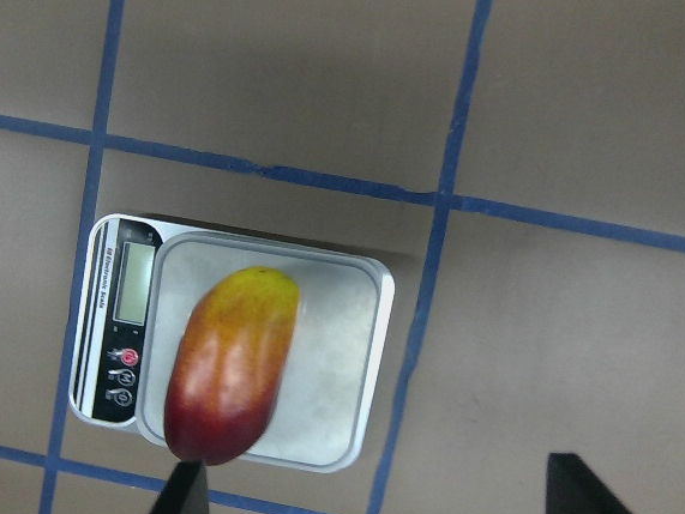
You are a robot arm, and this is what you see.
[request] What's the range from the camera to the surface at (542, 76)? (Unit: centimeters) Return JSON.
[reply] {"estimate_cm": 36.9}
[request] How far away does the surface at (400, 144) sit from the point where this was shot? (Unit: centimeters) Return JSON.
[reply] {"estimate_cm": 37.6}
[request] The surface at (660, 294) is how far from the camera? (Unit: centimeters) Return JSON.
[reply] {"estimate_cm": 37.7}
